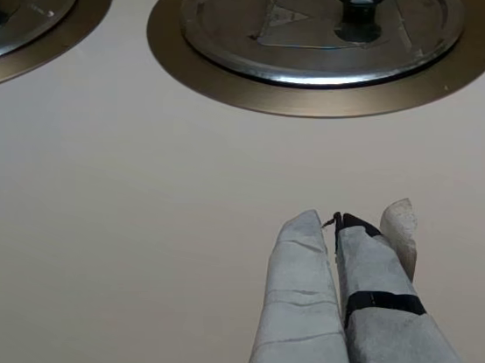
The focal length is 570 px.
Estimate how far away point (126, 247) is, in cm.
30.7
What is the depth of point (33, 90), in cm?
40.9
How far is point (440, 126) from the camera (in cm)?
37.0
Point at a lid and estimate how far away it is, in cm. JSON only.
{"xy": [295, 20], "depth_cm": 46.5}
